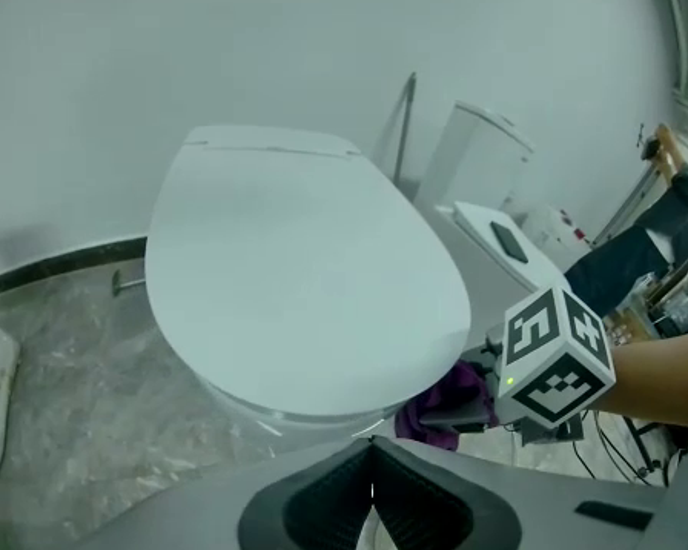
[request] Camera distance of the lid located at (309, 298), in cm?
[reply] 20.6 cm
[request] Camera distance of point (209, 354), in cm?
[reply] 14.6 cm
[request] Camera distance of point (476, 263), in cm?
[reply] 62.2 cm
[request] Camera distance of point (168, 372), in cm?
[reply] 54.1 cm
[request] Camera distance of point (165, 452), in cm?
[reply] 38.7 cm
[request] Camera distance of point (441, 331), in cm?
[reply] 21.8 cm
